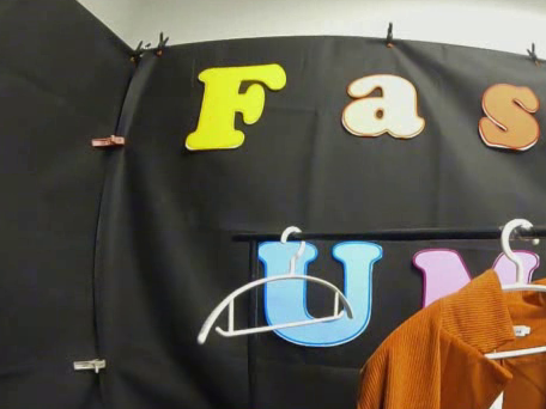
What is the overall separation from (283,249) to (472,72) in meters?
0.890

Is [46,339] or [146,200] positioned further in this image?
[146,200]

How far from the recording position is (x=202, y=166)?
1.123m

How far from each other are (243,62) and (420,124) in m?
0.615

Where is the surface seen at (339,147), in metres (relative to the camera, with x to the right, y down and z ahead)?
(0.185, -0.187, 1.076)

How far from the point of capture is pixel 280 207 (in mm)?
1064

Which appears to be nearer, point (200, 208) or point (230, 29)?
point (200, 208)

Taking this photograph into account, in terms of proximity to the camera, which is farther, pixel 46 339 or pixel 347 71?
pixel 347 71

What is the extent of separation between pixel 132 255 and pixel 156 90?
0.608 m

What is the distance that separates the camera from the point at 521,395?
0.394 meters

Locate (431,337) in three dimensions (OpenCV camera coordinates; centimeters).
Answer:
(17.6, 17.2, 38.2)

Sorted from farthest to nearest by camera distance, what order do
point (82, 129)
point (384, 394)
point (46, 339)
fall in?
point (82, 129), point (46, 339), point (384, 394)

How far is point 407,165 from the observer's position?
1.033 metres

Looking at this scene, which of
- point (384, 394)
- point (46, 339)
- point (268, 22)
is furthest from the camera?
point (268, 22)

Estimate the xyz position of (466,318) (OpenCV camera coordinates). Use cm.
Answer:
(21.9, 14.9, 38.0)

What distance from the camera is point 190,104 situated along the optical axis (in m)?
1.176

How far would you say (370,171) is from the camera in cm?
104.7

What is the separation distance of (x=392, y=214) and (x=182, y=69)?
2.880ft

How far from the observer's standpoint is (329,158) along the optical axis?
1.073 m

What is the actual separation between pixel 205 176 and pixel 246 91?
0.326 meters

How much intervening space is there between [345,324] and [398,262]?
0.237m

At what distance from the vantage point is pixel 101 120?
1088mm

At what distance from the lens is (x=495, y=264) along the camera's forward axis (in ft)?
2.950
